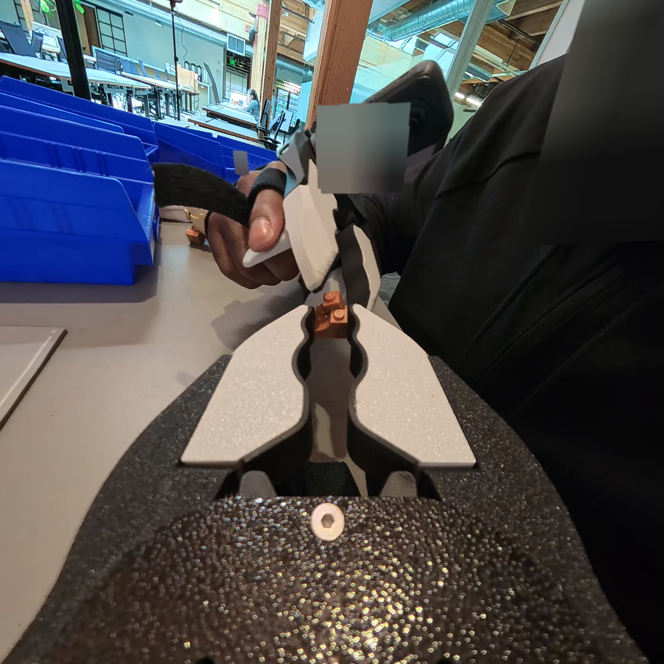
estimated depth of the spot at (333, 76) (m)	1.35
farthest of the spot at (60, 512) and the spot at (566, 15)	spot at (566, 15)
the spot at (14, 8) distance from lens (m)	3.81
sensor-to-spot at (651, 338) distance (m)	0.15
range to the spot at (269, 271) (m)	0.22
